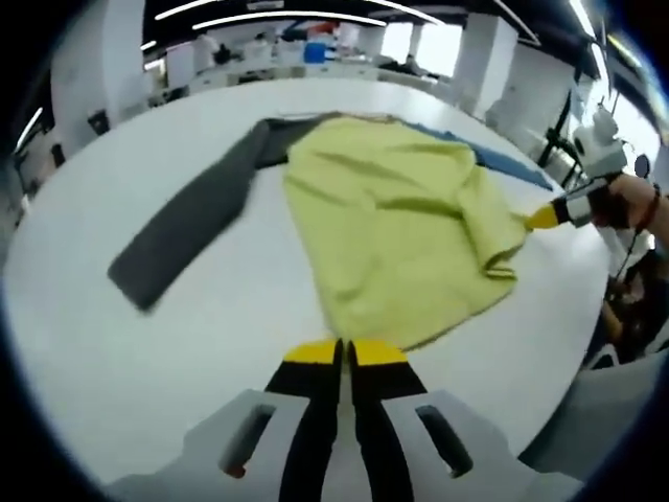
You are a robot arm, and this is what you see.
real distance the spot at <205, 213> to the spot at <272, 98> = 0.471 metres
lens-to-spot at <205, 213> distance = 0.177 metres
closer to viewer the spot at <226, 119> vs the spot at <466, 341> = the spot at <466, 341>
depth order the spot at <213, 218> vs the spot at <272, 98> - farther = the spot at <272, 98>
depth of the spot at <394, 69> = 1.969 metres
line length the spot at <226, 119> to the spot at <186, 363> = 0.452 metres
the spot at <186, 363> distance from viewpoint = 0.101 metres
